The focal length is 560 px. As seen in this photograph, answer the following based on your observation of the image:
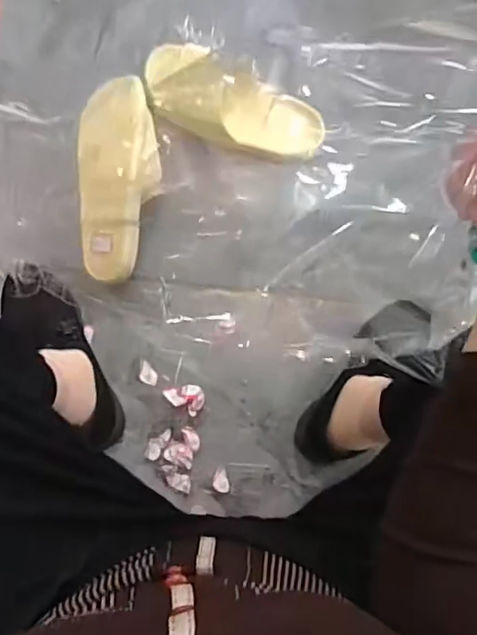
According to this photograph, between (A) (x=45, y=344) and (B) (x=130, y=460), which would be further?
(B) (x=130, y=460)

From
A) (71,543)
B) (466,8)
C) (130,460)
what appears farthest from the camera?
(466,8)

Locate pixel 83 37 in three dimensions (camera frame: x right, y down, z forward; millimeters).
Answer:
(-215, -388, 820)

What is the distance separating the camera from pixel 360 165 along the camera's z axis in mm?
773

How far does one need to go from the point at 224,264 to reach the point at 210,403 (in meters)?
0.19

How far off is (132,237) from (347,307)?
0.30 meters

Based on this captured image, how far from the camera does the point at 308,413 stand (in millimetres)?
728

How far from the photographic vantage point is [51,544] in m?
0.42

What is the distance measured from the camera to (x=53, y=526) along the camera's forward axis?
0.42 meters

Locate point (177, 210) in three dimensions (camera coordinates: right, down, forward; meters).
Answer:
(-0.081, -0.143, 0.779)

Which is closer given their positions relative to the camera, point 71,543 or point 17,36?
point 71,543

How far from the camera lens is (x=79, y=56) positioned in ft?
2.69

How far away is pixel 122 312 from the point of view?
767mm

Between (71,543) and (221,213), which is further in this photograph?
(221,213)

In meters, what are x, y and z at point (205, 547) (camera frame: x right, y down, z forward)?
(-0.023, 0.163, 0.390)

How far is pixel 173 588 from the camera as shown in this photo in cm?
28.9

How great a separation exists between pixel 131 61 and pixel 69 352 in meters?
0.44

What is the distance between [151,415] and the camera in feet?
2.48

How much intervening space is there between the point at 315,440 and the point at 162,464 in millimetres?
207

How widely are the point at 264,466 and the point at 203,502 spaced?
0.09 meters

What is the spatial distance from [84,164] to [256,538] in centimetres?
52.6

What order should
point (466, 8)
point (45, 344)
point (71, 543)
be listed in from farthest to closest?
point (466, 8) > point (45, 344) > point (71, 543)

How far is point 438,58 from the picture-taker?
2.452ft
